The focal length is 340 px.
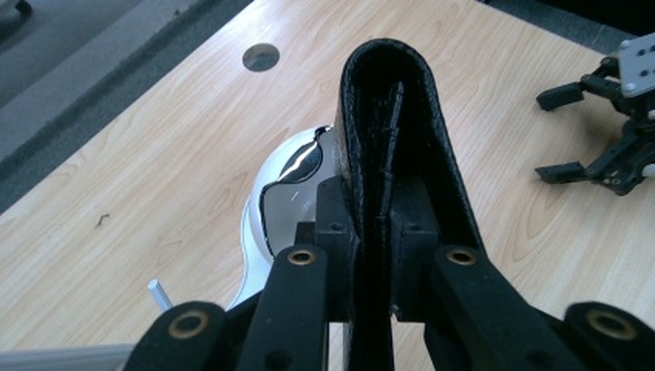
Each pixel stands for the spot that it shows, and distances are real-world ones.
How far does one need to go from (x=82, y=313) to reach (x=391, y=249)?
365 mm

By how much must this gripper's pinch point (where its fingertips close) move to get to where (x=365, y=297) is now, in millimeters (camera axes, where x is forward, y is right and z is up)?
(-27, 0, -21)

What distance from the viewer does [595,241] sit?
1.053 feet

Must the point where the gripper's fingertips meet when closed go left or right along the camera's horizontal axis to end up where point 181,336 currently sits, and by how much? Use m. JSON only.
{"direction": "left", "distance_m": 0.034}

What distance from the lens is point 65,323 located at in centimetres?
32.0

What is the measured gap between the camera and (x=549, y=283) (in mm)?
309

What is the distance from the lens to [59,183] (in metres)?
0.383

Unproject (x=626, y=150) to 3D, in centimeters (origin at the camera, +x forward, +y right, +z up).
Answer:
(29.1, 26.1, 3.1)

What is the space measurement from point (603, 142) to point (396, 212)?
398 millimetres

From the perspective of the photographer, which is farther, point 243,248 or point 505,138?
point 505,138

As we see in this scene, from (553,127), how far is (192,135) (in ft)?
1.363

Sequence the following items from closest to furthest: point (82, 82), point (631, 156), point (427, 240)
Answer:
point (427, 240)
point (631, 156)
point (82, 82)

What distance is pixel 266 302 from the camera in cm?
6.0

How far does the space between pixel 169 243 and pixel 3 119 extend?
4.257ft

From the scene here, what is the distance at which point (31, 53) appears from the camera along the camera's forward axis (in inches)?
50.49

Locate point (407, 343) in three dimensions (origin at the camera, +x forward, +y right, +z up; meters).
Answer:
(0.296, 0.070, -0.140)

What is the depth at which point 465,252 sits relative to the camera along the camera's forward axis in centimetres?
7.3

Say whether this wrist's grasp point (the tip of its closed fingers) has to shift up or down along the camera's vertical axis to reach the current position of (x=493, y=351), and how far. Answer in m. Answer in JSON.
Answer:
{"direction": "down", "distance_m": 0.017}

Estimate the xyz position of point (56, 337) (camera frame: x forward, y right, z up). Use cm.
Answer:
(31.5, -25.7, -14.4)

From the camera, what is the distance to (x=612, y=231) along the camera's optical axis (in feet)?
1.062

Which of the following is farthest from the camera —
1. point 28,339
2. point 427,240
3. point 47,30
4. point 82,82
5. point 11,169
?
point 47,30

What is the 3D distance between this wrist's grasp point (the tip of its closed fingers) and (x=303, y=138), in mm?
149

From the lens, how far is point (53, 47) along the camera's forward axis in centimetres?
128.9

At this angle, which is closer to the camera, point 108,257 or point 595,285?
point 595,285

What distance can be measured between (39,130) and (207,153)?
1144 millimetres

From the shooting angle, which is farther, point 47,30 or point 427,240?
point 47,30

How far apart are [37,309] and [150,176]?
16.5 centimetres
